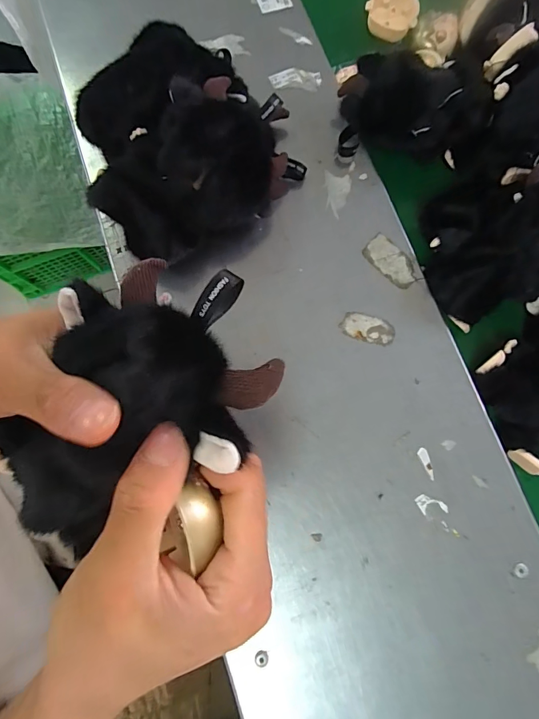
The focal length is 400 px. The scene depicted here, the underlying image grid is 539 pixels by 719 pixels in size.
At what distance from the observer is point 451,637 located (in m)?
0.28

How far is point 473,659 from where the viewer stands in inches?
11.01

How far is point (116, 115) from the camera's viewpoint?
0.890 ft

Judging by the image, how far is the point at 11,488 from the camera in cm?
36.7

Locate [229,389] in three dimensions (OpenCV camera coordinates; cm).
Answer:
(-1.6, 1.2, 16.0)

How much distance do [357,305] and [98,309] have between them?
20.7 centimetres

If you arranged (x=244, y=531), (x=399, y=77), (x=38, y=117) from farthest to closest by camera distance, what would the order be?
(x=38, y=117)
(x=399, y=77)
(x=244, y=531)

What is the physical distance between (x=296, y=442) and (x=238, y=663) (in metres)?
0.15

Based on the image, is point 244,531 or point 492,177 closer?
point 244,531

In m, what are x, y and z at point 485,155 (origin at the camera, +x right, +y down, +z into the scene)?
(0.186, -0.176, 0.333)

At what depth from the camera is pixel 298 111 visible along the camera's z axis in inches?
13.80

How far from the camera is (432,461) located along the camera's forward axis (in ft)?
0.98

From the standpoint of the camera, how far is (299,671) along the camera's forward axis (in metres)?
0.28

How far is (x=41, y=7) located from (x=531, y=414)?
1.924 ft

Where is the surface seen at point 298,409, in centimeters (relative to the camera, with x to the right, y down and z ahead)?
(2.3, 3.8, 30.4)

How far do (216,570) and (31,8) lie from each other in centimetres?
53.0

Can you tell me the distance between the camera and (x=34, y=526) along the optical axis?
195mm

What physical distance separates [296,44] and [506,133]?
20.7 centimetres

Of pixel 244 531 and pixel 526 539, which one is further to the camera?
pixel 526 539

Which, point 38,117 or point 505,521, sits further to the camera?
point 38,117

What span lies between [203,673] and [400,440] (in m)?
0.66

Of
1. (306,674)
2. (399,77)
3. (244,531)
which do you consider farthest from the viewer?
(399,77)

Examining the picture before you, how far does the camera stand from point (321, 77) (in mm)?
354
